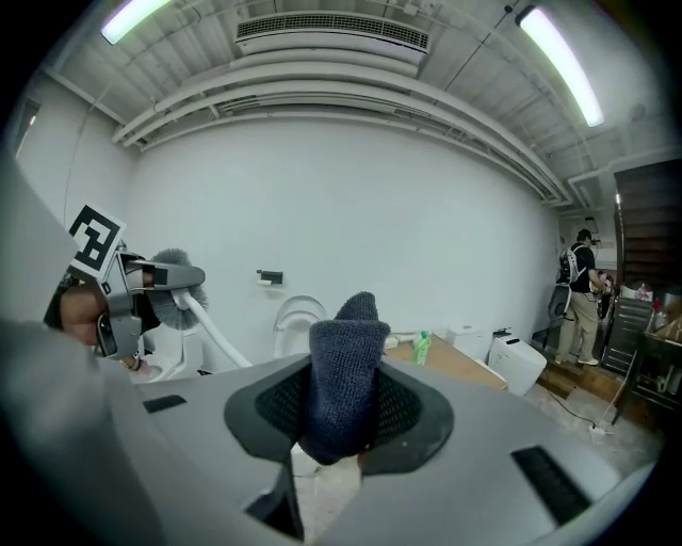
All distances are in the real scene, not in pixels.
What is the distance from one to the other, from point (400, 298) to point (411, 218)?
64.9cm

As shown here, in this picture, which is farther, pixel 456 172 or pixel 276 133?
pixel 456 172

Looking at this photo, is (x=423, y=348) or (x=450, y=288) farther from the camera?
(x=450, y=288)

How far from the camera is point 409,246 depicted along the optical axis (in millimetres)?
1212

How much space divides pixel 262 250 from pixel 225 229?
0.362 meters

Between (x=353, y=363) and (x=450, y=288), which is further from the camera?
(x=450, y=288)

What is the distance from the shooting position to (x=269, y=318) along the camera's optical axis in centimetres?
115.4

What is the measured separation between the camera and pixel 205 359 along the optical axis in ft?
3.559

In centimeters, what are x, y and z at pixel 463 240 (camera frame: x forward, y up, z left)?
(125.8, 28.7, -110.3)

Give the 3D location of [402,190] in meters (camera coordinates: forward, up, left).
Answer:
(1.178, 0.660, -0.485)

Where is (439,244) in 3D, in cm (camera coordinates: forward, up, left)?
(123.6, 23.0, -82.5)

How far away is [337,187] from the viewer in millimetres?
1132

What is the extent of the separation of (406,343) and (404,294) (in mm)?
379

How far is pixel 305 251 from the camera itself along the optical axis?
114.5 cm

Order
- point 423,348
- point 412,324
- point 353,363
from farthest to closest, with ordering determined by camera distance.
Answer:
point 412,324 > point 423,348 > point 353,363

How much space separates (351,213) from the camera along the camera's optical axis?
3.792 ft

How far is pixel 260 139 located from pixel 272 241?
35.68 inches

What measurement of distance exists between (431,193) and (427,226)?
30.4cm

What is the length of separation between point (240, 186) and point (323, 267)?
0.928 meters

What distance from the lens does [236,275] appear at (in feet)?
3.630

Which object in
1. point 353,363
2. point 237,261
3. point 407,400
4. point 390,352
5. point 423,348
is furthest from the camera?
point 237,261

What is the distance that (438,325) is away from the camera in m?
1.285

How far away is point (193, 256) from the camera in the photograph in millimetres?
1052
